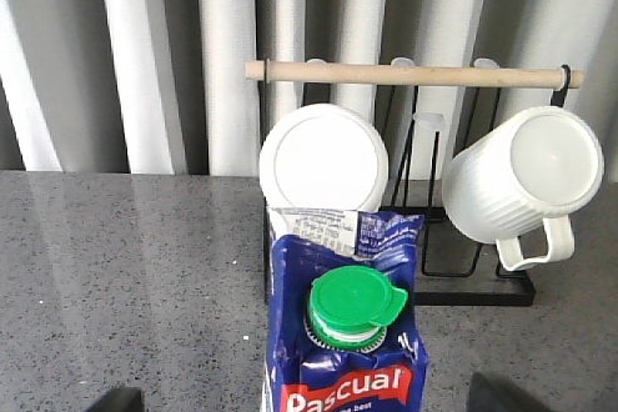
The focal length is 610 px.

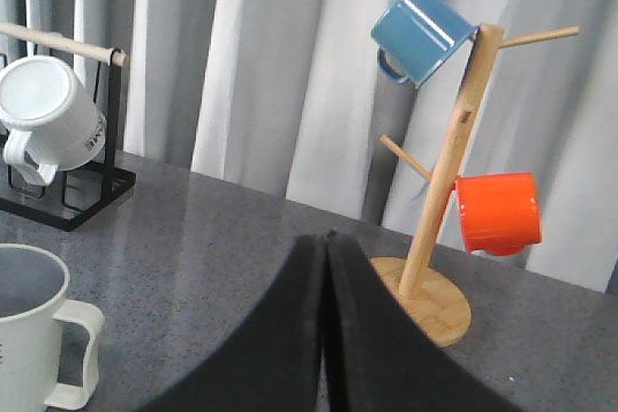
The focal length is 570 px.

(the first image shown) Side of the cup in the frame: right.
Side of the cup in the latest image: left.
